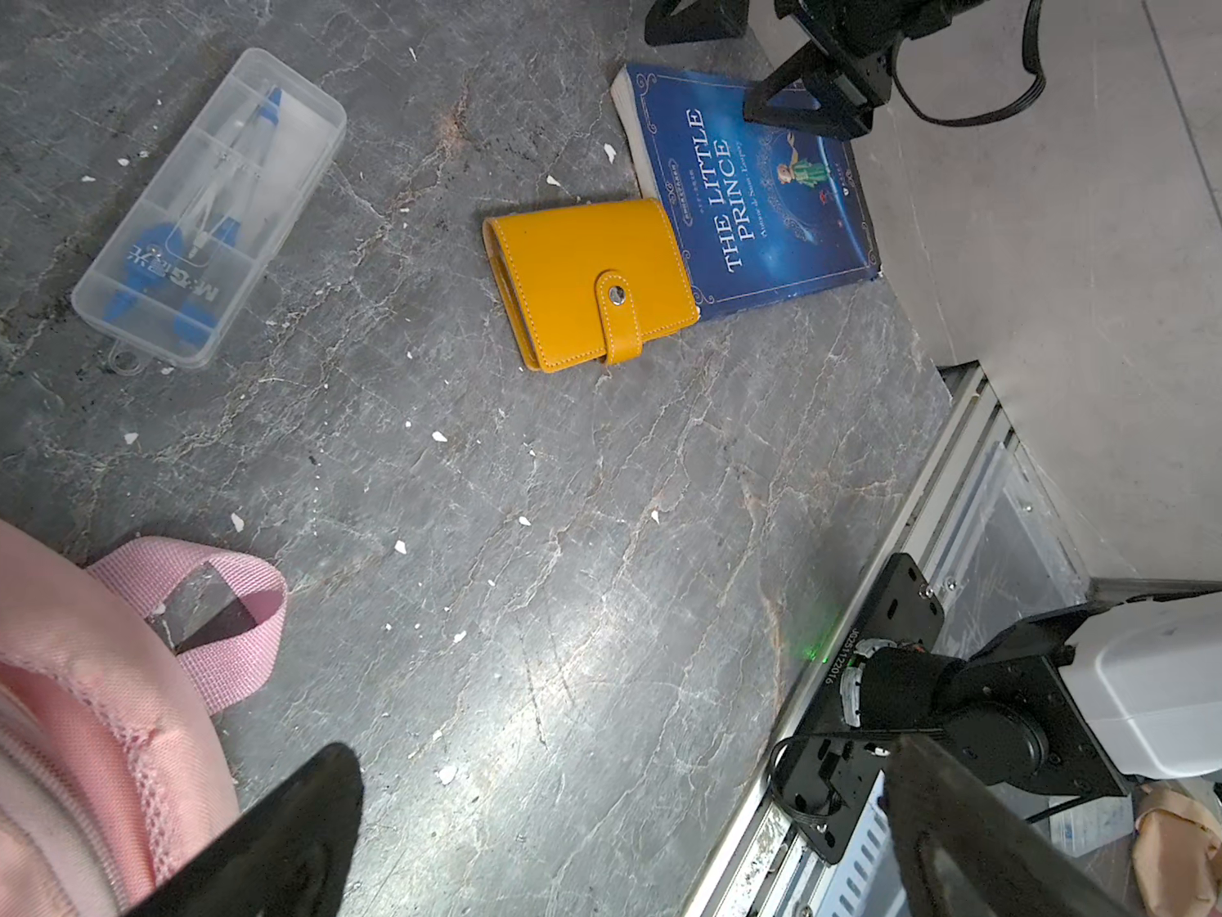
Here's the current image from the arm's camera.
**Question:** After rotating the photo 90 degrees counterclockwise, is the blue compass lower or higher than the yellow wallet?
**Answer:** Lower.

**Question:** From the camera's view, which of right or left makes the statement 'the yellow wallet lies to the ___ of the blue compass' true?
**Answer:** Right.

